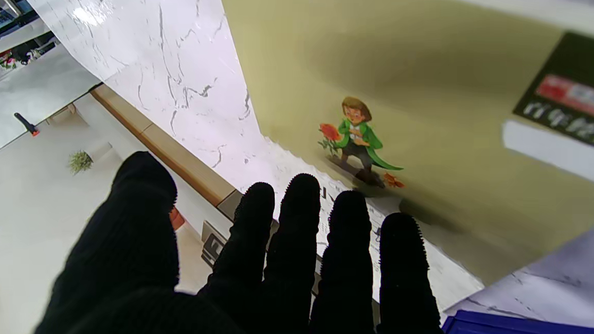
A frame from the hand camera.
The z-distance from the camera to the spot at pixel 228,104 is 21.6 cm.
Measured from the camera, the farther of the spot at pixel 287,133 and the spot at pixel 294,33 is the spot at pixel 287,133.
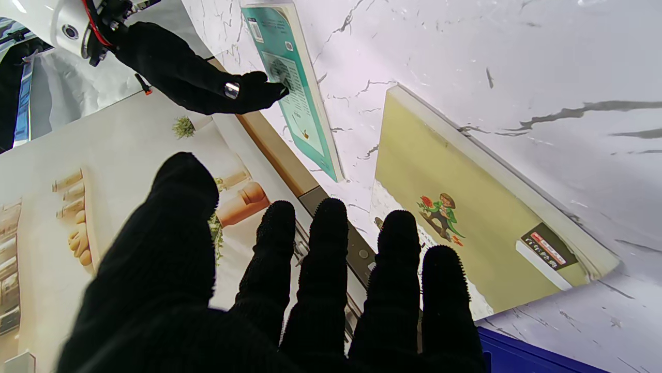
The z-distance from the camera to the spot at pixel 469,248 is 19.4 cm.
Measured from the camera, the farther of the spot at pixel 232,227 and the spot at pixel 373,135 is the spot at pixel 232,227.
